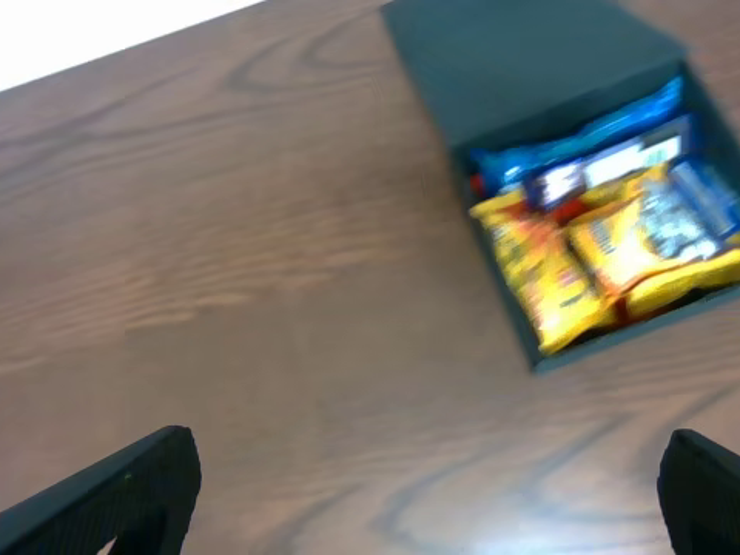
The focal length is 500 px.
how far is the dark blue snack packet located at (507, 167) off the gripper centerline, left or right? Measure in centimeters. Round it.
7 centimeters right.
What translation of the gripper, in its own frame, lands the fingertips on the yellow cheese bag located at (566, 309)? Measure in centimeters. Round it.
It's 10 centimeters right, 10 centimeters down and 23 centimeters forward in the gripper's frame.
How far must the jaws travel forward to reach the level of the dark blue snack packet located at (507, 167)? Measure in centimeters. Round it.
About 32 centimeters.
